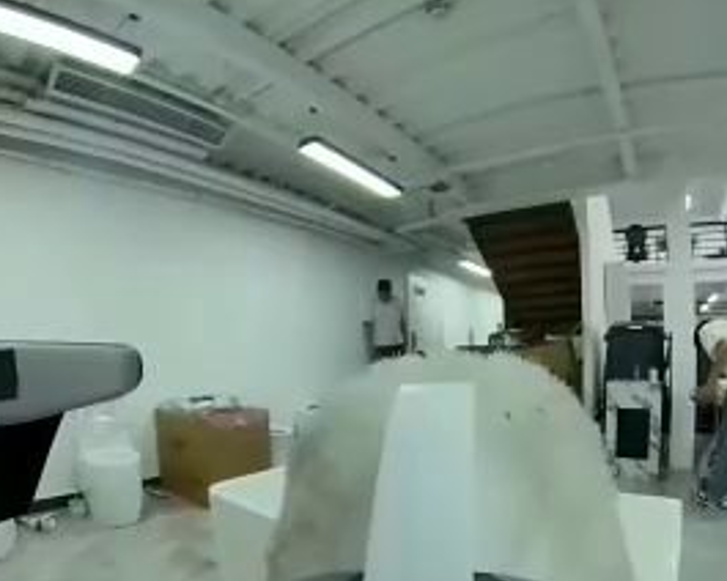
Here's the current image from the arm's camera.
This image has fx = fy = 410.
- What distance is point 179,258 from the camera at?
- 386.4 centimetres
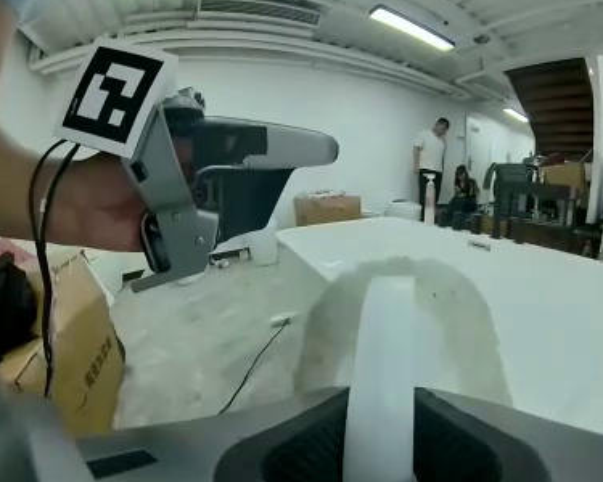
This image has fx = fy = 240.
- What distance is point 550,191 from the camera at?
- 188.0 centimetres
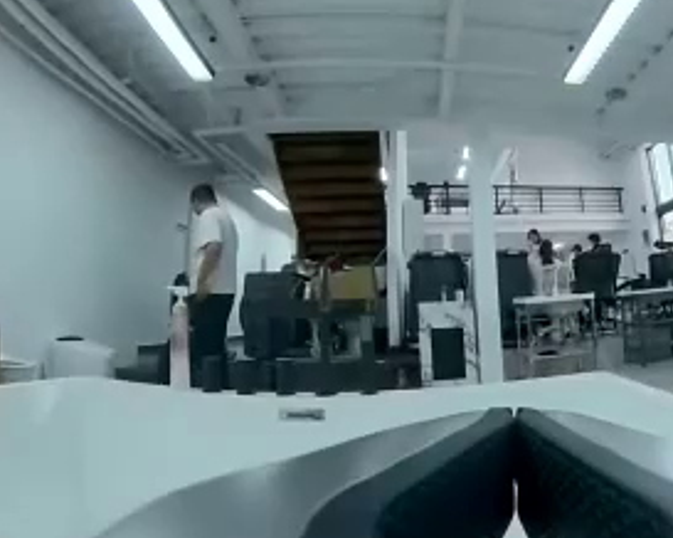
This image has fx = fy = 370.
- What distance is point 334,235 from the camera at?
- 562.7 centimetres
